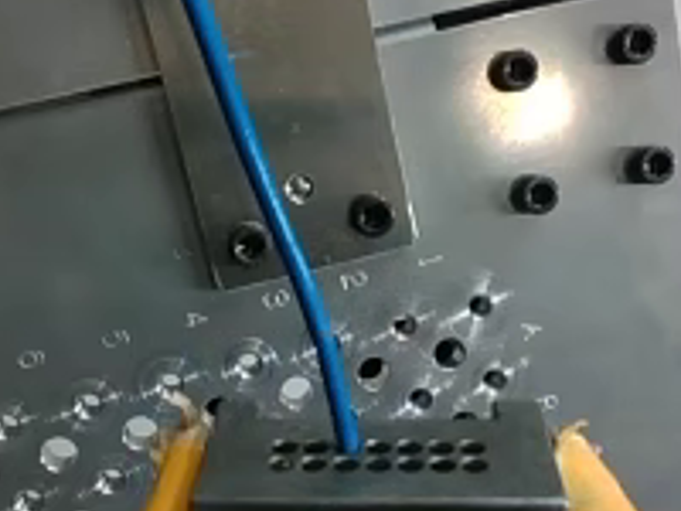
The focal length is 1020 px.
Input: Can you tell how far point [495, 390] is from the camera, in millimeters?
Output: 261mm
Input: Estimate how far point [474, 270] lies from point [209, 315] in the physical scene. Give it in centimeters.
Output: 6.7cm
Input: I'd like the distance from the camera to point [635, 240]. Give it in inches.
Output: 10.2in
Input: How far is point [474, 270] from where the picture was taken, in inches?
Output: 10.1in
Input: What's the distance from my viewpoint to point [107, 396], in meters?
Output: 0.248m
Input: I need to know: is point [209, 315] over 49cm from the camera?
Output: no
